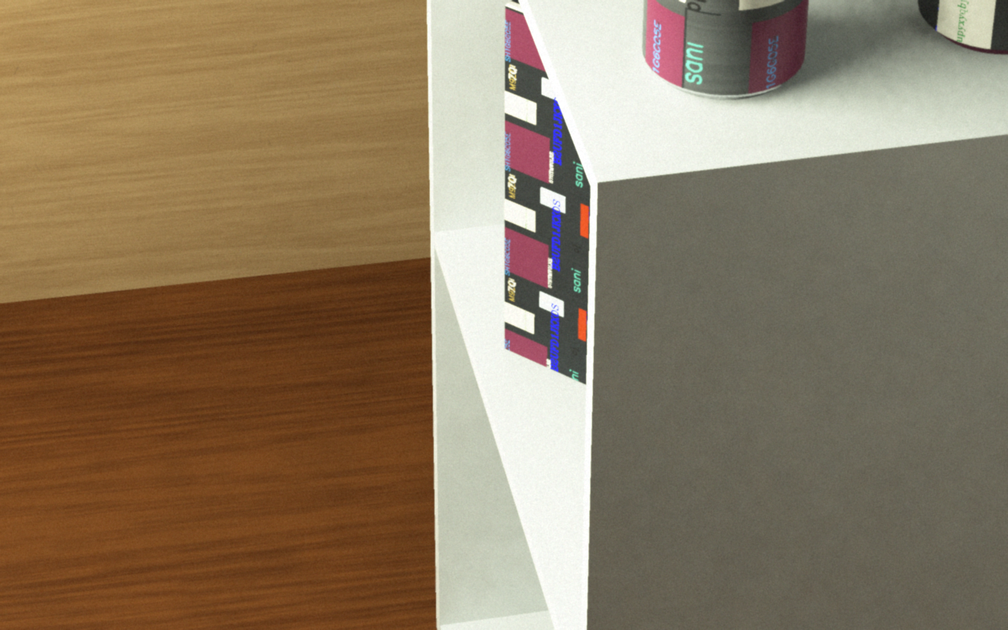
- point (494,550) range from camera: 1.83 m
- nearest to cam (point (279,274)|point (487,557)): point (487,557)
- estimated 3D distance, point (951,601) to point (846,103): 0.26 m
